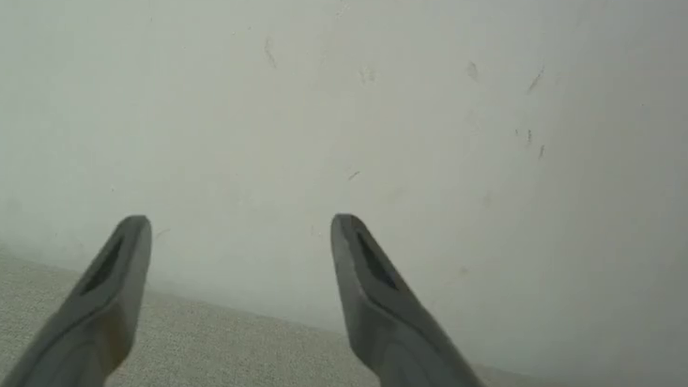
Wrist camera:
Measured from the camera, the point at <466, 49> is 46.6cm away.
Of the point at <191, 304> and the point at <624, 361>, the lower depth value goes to the point at <191, 304>.
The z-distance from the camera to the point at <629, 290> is 57.8cm.
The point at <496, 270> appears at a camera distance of 55.6cm.
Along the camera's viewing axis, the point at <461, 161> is 50.6cm out.
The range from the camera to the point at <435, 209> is 52.3cm.
